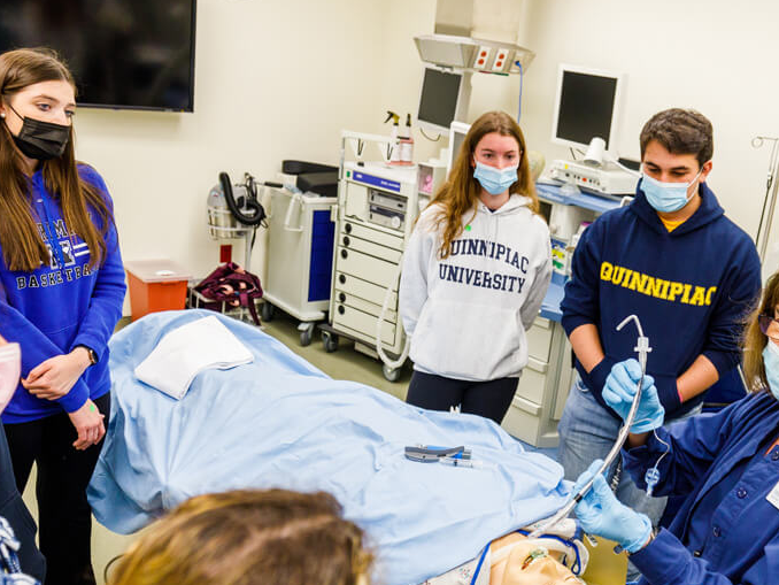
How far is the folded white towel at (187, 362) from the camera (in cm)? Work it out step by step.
Edge pixels: (140, 381), (233, 333)
True span: about 33.4 cm
Apparent span = sqrt((233 - 140)^2 + (381 - 333)^2) = 105 px
Focal length: about 820 px
Depth = focal length * true span / apparent span = 820 * 33.4 / 105 = 260.8 cm
